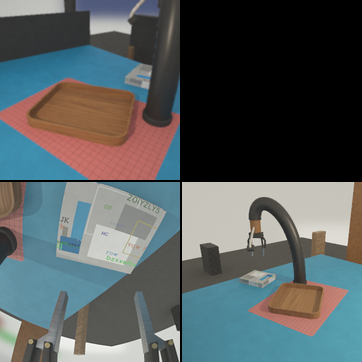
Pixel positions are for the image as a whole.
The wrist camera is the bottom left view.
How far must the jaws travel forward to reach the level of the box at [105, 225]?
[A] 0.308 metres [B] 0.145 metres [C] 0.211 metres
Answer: B
